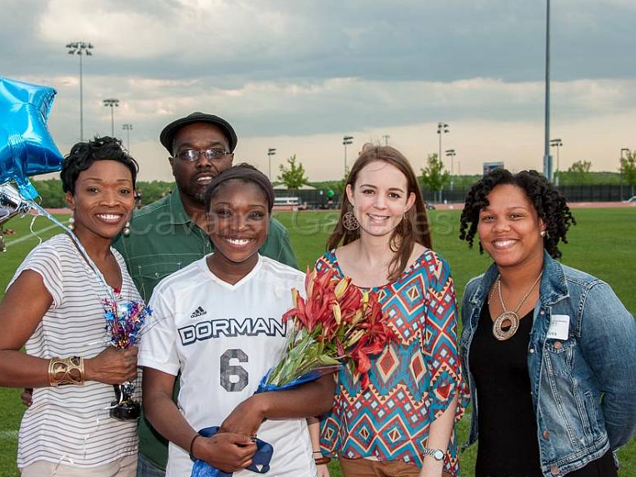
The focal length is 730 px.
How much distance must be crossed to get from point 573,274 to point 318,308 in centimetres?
115

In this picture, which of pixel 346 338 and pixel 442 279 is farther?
pixel 442 279

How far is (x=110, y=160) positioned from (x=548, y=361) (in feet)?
6.35

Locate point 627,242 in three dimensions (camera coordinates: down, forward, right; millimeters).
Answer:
(113, 23354, 9750)

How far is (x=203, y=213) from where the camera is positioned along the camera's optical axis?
3.52 metres

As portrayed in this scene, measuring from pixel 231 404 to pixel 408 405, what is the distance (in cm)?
84

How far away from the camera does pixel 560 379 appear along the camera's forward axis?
2919 millimetres

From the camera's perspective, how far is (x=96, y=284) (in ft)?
9.30

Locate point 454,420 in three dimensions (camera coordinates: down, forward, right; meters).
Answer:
(0.77, 3.12, 0.58)

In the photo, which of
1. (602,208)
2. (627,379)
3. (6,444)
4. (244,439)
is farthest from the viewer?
(602,208)

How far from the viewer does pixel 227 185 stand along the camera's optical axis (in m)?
2.74

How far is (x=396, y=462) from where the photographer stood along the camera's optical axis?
10.0ft

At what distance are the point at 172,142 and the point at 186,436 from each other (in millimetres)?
1657

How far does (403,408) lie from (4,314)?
1614 millimetres

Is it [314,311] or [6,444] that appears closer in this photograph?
[314,311]

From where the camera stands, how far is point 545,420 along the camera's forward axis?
2.93m

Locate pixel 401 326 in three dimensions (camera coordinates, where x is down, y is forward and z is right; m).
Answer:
(0.36, 3.04, 0.34)

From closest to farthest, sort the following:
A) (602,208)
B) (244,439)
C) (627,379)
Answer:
(244,439) → (627,379) → (602,208)

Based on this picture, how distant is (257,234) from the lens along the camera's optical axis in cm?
272

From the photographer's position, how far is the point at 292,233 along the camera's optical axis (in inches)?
1224

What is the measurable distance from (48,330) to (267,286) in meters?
0.87

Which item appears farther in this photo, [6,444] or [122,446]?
[6,444]

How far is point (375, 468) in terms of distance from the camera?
10.1 ft
